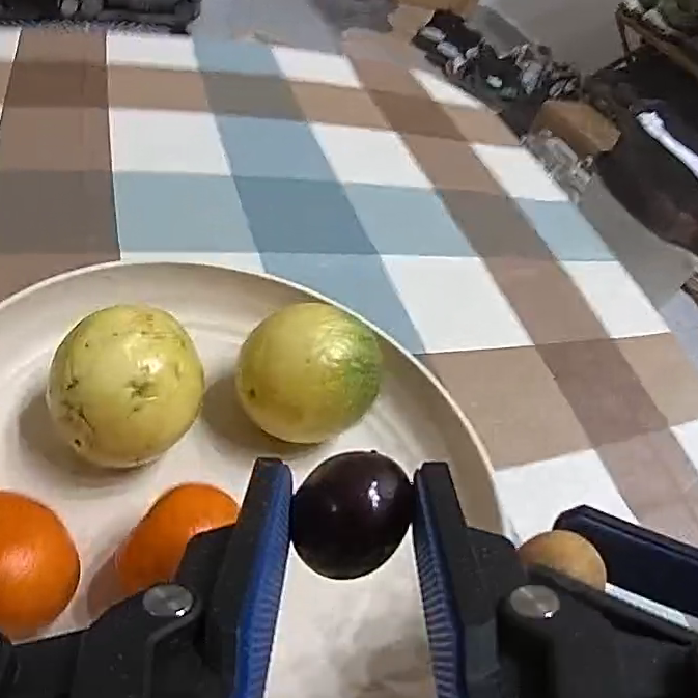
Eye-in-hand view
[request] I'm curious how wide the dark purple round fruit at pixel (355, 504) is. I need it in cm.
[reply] I'd estimate 2.7 cm.
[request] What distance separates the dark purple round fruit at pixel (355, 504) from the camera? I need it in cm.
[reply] Maybe 11.7 cm.
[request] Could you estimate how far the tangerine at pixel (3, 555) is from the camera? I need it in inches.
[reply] Maybe 5.3 in.
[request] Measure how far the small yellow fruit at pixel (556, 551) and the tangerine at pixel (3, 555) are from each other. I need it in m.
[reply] I'd say 0.140 m.
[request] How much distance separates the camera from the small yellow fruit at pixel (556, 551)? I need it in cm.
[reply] Somewhere near 14.8 cm.
